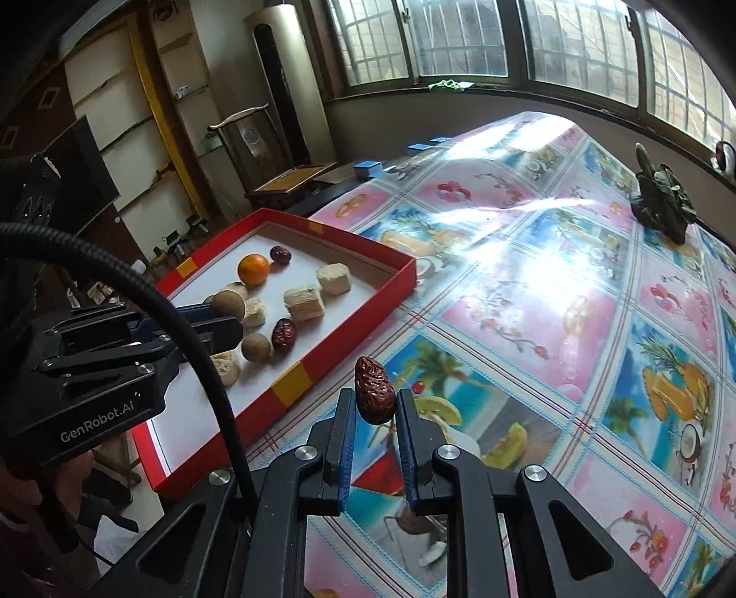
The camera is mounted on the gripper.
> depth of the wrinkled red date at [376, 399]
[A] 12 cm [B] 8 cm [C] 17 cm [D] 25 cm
A
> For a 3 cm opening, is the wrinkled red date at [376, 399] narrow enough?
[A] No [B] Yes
B
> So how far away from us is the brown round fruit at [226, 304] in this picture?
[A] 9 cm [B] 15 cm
B
